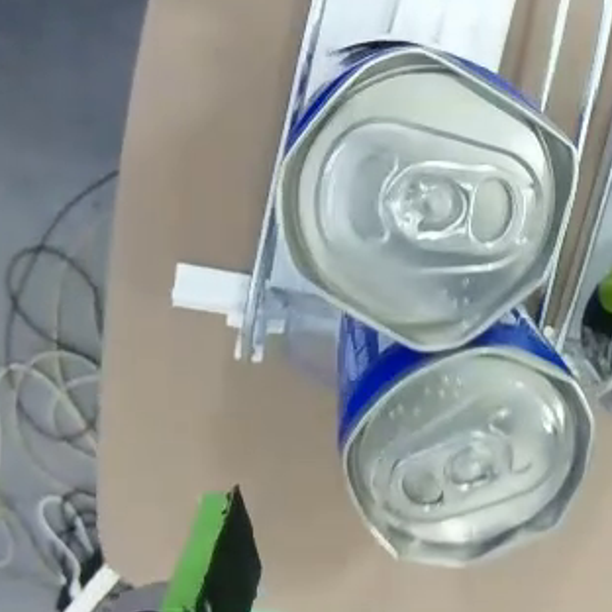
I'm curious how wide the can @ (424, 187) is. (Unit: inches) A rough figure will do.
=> 2
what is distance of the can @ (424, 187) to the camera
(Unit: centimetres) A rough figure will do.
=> 12
